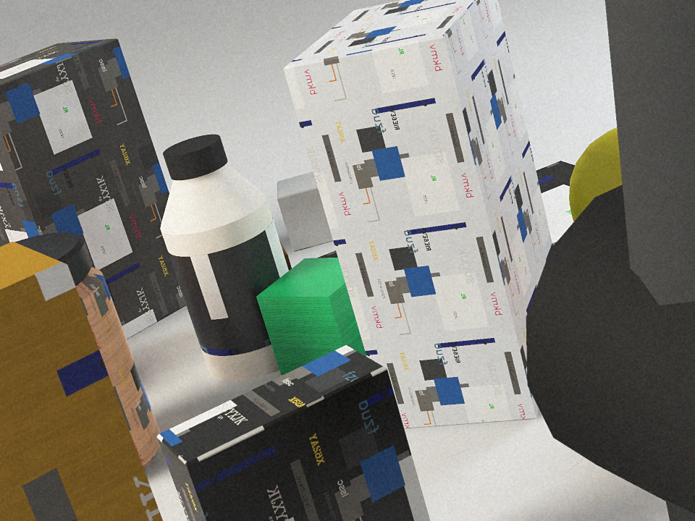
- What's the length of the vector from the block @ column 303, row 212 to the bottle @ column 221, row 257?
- It comes to 18.3 cm.
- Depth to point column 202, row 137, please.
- It's roughly 63.3 cm from the lens.
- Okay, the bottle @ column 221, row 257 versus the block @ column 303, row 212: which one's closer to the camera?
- I'd say the bottle.
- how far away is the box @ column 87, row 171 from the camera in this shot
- The depth is 70.9 cm.
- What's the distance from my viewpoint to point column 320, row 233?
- It's 79.8 cm away.
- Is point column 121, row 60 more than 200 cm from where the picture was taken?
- no
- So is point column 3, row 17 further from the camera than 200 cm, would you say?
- yes
